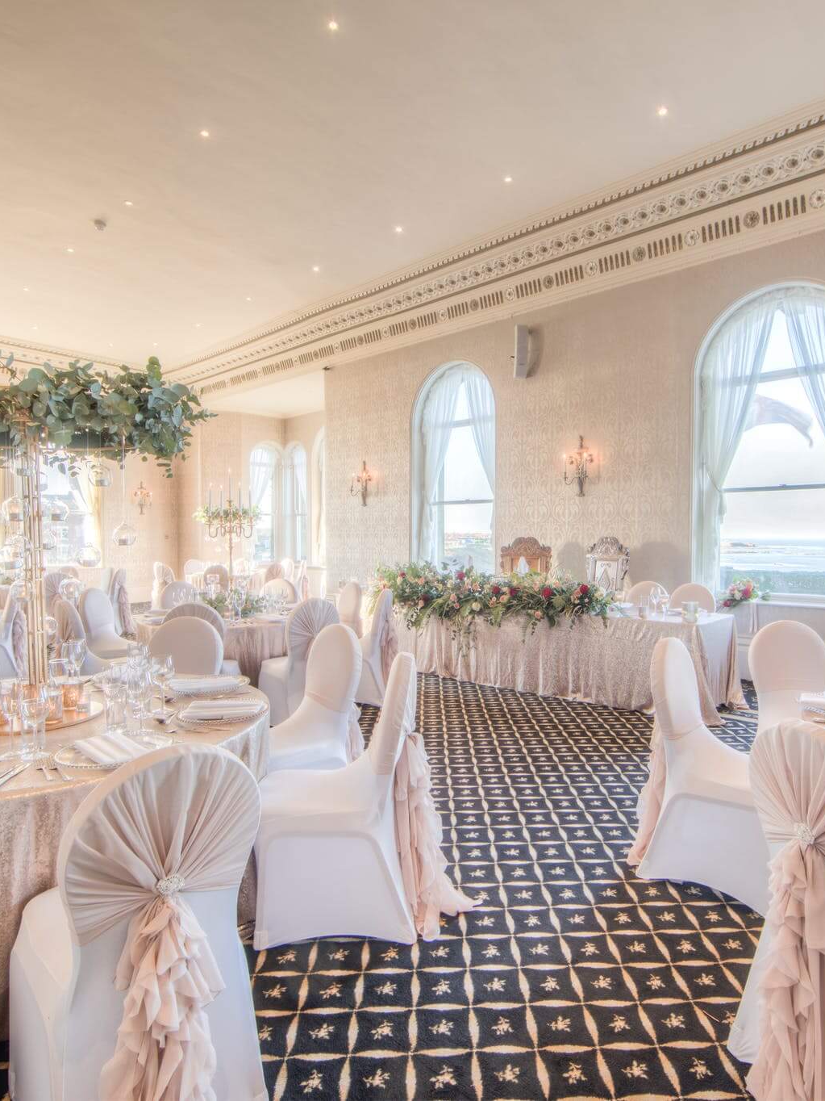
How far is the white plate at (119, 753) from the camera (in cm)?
213.5
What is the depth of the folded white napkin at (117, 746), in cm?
212.5
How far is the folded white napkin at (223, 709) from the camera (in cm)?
259.4
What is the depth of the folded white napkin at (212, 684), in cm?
302.9
